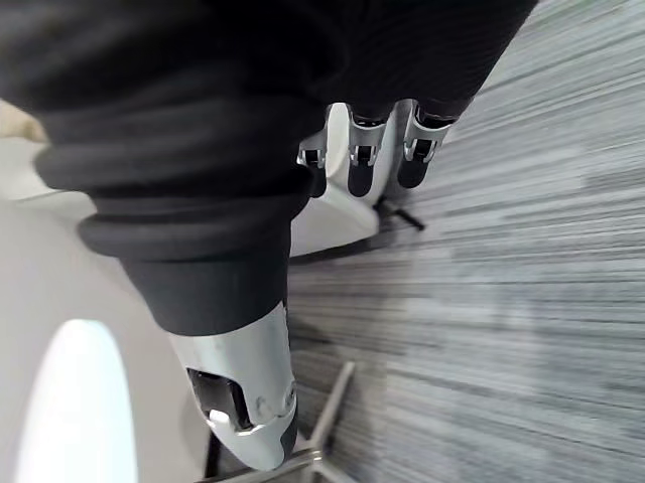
(1) What's the distance from my viewpoint to pixel (286, 227)? Reply in plain English.
Solution: Estimated at 2.6 inches.
(2) Depth estimate for pixel (230, 427), please. Reply in plain English.
Solution: Looks like 3.4 inches.
(3) Depth-wise, how much farther is pixel (515, 51) than pixel (148, 211)? Reply in plain English.
Solution: Just about 23.4 inches.
(4) Find the depth of pixel (222, 404). Reply in plain English.
Solution: That's 3.2 inches.
(5) What distance is pixel (354, 87) from the camera at? Reply in plain English.
Solution: Around 2.9 inches.
(6) Tell me the distance from the camera to pixel (188, 307). Reply in plain English.
Solution: About 2.6 inches from the camera.
